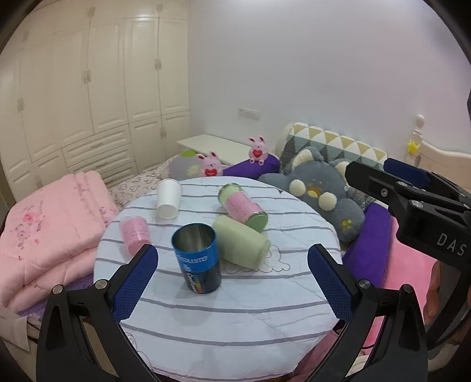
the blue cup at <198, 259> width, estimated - 6 cm.
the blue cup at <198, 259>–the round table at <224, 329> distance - 12 cm.
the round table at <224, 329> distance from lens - 21 cm.
